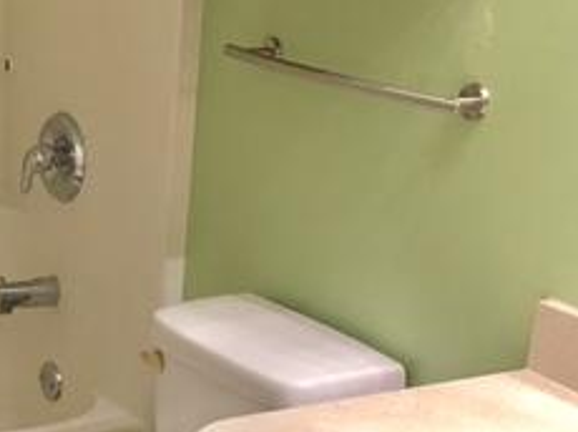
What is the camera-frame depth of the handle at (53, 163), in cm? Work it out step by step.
Opposite edges: (60, 111), (61, 204)
Real span across the view ~ 18.5 cm
Apparent span = sqrt((61 - 60)**2 + (204 - 111)**2) = 93 px
Focal length ~ 1350 px
Depth = focal length * real span / apparent span = 1350 * 18.5 / 93 = 268.5 cm
